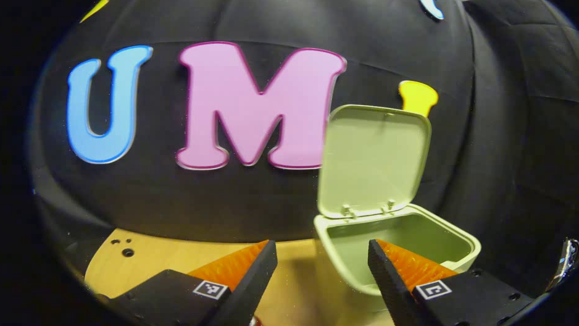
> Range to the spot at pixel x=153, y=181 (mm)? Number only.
410
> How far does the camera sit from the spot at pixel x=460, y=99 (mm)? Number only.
495
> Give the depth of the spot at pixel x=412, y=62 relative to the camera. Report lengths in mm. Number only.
406
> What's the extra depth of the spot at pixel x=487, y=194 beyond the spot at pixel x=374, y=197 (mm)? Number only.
160
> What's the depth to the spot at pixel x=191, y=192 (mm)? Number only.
439
